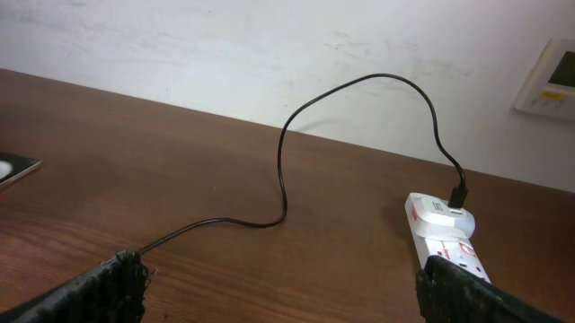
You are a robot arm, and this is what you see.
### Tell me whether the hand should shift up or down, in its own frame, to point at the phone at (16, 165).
down

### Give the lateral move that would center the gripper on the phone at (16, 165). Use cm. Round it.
35 centimetres left

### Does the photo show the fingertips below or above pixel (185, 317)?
above

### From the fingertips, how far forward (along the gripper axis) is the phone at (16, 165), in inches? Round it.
about 10 inches

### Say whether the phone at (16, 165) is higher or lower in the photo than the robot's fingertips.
higher

